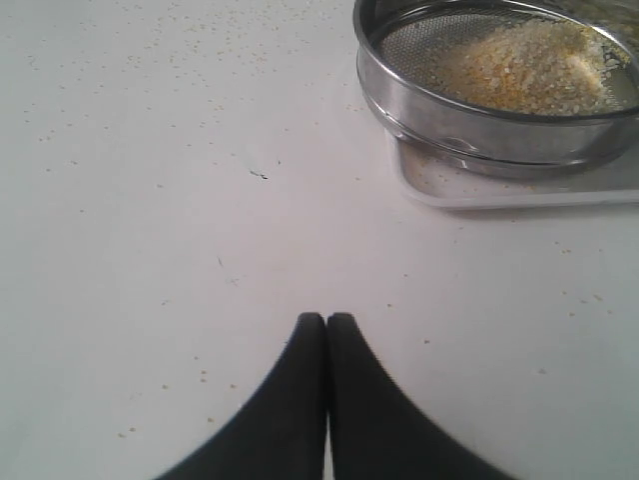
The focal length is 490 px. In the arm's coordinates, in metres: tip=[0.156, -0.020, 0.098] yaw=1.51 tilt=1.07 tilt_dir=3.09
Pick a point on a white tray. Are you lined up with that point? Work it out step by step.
White tray: at (440, 185)
Going straight down, the gripper lands at: (325, 470)
Offset right in the image ≈ 0.072 m
Offset up in the image ≈ 0.161 m
Image right, in the arm's axes = (cos(yaw), sin(yaw)) = (cos(1.51), sin(1.51)) = (0.061, 0.998)
Image up, in the arm's axes = (-sin(yaw), cos(yaw)) = (-0.998, 0.061)
Move = offset right × image right + offset up × image up = 0.072 × (0.061, 0.998) + 0.161 × (-0.998, 0.061) = (-0.156, 0.082) m
Goal = tip + move = (0.156, -0.020) + (-0.156, 0.082) = (0.000, 0.062) m
Length of the move = √((-0.156)² + 0.082²) = 0.176 m
Lined up (within 0.02 m)? 0.176 ≥ 0.02, so no
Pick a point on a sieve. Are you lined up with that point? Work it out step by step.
Sieve: at (404, 35)
Going straight down, the gripper lands at: (325, 470)
Offset right in the image ≈ 0.065 m
Offset up in the image ≈ 0.305 m
Image right, in the arm's axes = (cos(yaw), sin(yaw)) = (cos(1.51), sin(1.51)) = (0.061, 0.998)
Image up, in the arm's axes = (-sin(yaw), cos(yaw)) = (-0.998, 0.061)
Move = offset right × image right + offset up × image up = 0.065 × (0.061, 0.998) + 0.305 × (-0.998, 0.061) = (-0.300, 0.083) m
Goal = tip + move = (0.156, -0.020) + (-0.300, 0.083) = (-0.144, 0.063) m
Length of the move = √((-0.300)² + 0.083²) = 0.311 m
Lined up (within 0.02 m)? 0.311 ≥ 0.02, so no
